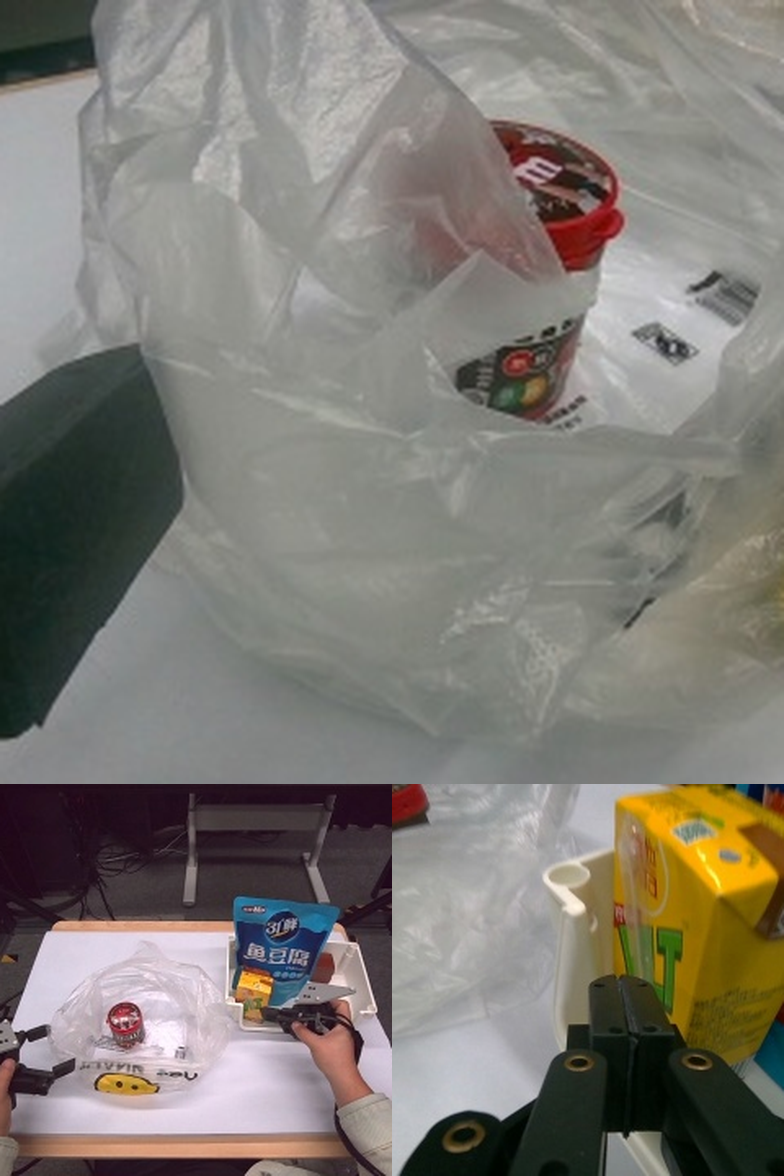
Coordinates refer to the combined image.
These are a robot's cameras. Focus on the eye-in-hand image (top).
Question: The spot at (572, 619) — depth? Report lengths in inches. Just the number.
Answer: 4.7

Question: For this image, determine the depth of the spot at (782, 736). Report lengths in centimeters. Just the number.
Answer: 15.5

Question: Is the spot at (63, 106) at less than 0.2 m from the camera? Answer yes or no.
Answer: No

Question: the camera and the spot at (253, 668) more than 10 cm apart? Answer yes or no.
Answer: Yes

